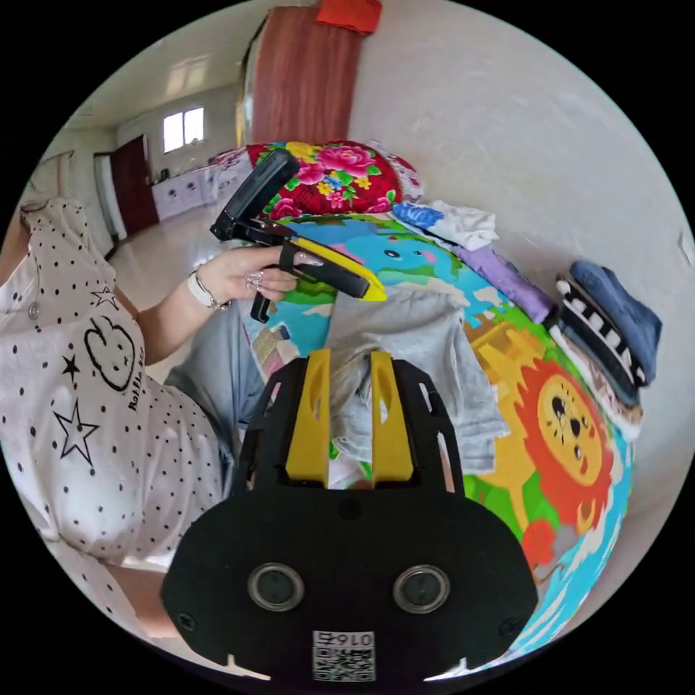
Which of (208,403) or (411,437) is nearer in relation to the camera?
(411,437)

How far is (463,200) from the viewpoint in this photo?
846mm

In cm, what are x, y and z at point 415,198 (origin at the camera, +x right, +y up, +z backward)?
(40.2, 95.0, -99.8)

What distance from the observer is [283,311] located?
0.410 metres

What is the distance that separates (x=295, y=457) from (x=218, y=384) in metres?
0.561

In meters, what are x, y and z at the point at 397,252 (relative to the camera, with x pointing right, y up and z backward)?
(0.169, 0.361, -0.660)

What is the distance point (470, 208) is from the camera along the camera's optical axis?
2.587ft

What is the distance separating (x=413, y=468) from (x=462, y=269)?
0.795m

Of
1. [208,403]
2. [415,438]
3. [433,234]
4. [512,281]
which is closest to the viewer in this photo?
[415,438]

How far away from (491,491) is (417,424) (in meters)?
0.291

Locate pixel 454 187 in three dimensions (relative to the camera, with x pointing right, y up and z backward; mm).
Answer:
(602, 958, -843)

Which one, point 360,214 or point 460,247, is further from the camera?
point 360,214

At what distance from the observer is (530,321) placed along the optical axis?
1.706ft

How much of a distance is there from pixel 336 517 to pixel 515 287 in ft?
2.784

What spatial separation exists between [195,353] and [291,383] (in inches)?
23.58

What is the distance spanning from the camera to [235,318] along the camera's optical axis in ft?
1.805

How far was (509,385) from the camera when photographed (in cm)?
34.1

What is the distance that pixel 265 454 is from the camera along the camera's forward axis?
2.47 inches

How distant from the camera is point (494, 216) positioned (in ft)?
2.289

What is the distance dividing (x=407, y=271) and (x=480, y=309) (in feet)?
0.792

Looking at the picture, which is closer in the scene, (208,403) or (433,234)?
(208,403)

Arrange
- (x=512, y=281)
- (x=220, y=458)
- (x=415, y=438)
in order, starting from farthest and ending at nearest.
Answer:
(x=512, y=281)
(x=220, y=458)
(x=415, y=438)

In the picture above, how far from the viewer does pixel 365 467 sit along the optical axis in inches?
9.38
